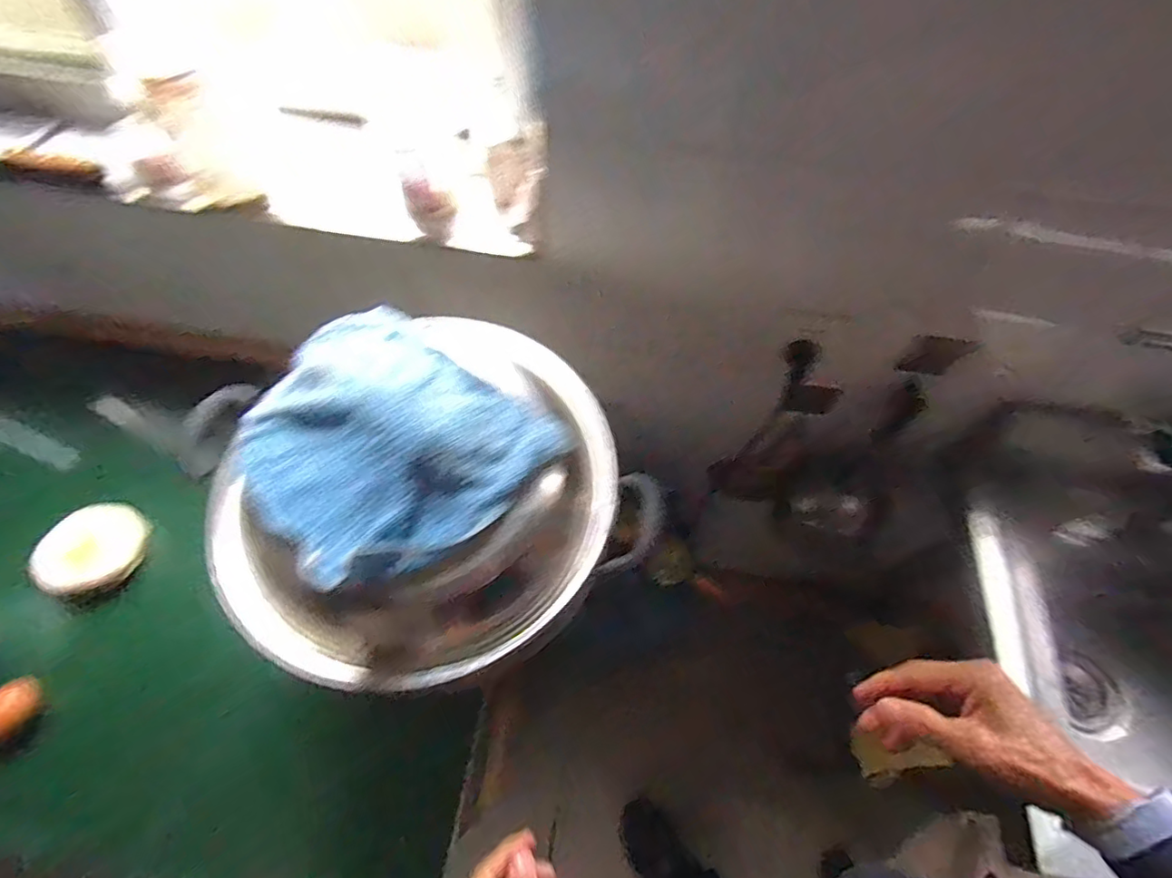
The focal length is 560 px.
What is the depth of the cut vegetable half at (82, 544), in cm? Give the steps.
Endpoints: (31, 552), (147, 551)
True span ≈ 14.9 cm
Apparent span = √((147 − 31)² + (552 − 551)²) = 116 px
Distance from the camera = focal length × true span ÷ apparent span = 560 × 14.9 ÷ 116 = 71.9 cm
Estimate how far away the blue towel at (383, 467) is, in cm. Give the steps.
Endpoints: (309, 585), (510, 391)
True span ≈ 21.2 cm
Apparent span = √((510 − 309)² + (585 − 391)²) = 279 px
Distance from the camera = focal length × true span ÷ apparent span = 560 × 21.2 ÷ 279 = 42.6 cm
